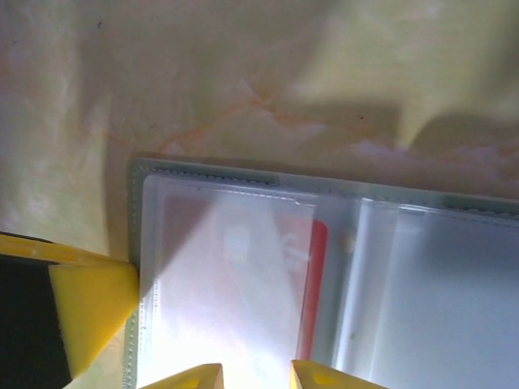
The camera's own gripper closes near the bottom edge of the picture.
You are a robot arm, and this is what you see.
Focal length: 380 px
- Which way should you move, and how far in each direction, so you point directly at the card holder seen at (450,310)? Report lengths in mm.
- Go 46mm right and 18mm up.
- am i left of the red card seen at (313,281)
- yes
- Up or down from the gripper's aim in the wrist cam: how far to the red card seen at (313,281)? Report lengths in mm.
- Move 16mm up.
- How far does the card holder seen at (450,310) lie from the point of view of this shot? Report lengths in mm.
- About 89mm.
